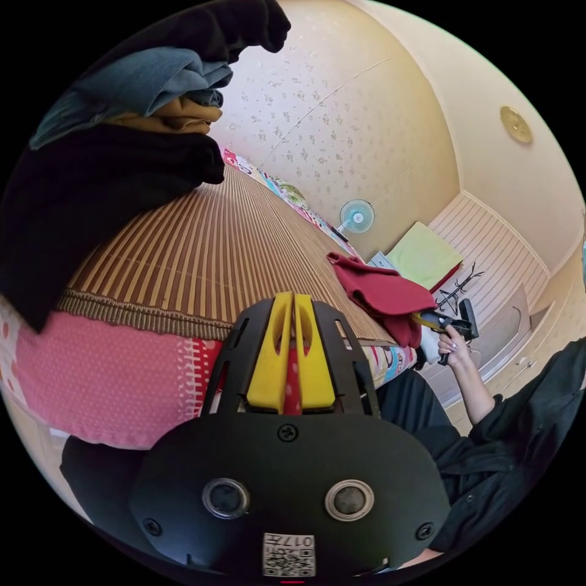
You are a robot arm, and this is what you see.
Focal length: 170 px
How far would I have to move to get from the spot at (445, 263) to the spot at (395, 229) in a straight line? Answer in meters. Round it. They're about 1.0 m apart.
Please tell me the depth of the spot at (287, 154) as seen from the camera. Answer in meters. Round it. 1.3 m.
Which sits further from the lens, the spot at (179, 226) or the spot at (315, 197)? The spot at (315, 197) is further.
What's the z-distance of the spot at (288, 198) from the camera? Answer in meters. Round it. 1.2 m.
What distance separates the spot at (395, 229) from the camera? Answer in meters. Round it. The spot at (395, 229) sits about 2.4 m away.
